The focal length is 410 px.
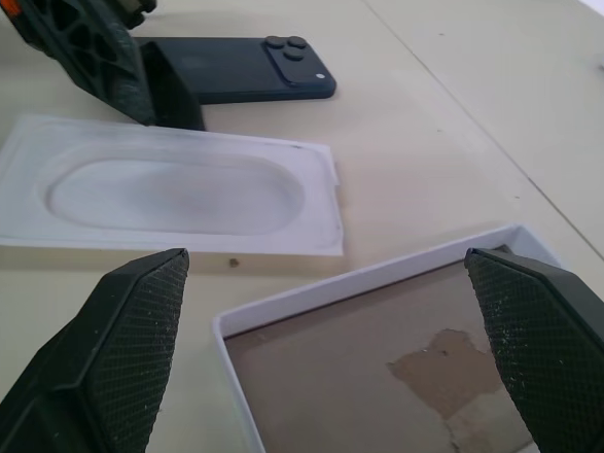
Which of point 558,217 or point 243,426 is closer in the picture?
point 243,426

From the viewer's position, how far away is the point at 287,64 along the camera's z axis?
31.0 cm

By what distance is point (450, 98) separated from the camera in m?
0.355

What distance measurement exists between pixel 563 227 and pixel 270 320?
0.686ft

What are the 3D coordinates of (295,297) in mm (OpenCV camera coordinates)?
(-3, 31, 178)

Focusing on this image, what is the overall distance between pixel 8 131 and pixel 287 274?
173 mm

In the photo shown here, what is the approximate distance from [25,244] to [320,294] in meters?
0.134

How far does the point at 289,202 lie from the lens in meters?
0.230

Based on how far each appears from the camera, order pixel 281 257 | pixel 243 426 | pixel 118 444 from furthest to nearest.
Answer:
pixel 281 257 > pixel 243 426 > pixel 118 444

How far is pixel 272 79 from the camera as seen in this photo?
0.296 m

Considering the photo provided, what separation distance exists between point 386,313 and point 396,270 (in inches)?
0.89

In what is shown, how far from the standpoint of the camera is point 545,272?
0.076 metres

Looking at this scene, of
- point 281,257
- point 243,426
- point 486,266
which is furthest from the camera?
point 281,257

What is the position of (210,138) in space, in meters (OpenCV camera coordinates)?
(-0.056, -0.053, 0.247)

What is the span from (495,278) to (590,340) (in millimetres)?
28

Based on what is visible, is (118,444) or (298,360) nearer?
(118,444)

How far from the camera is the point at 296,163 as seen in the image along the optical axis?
0.252m

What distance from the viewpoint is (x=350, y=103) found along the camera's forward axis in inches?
12.64

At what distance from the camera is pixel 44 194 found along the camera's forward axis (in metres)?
0.197

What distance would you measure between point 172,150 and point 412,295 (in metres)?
0.154

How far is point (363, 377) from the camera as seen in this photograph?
0.174 metres

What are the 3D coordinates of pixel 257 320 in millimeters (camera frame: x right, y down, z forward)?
(-19, 41, 176)

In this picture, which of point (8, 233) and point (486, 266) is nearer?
point (486, 266)
